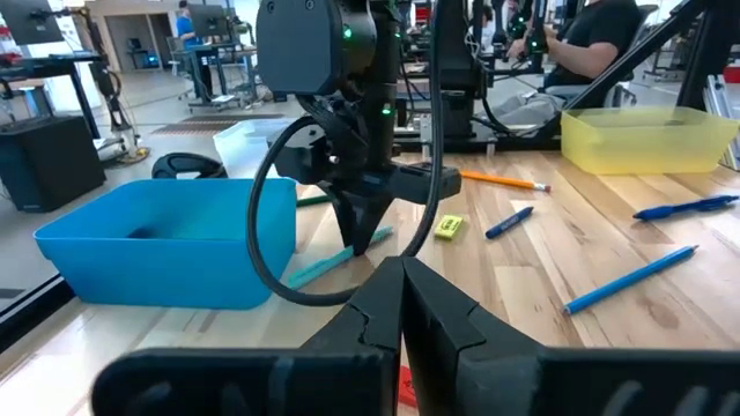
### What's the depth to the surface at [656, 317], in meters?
0.270 m

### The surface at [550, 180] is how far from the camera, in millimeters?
509 mm

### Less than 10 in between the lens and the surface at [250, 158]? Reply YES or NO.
NO

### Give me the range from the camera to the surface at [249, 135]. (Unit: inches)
24.3 in

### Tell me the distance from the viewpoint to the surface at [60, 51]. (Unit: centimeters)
339.6 cm

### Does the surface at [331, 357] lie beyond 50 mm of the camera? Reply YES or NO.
NO

